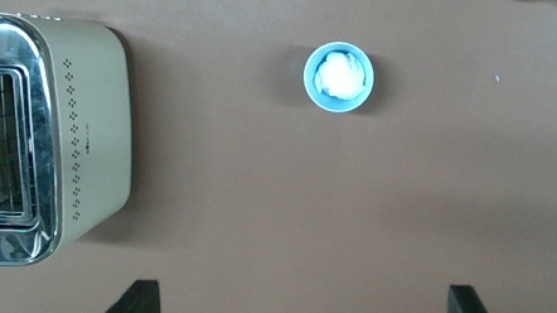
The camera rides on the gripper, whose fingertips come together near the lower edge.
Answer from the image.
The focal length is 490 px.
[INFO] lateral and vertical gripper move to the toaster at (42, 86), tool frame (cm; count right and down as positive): (-27.0, -7.4)
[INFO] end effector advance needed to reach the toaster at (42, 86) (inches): 12.0
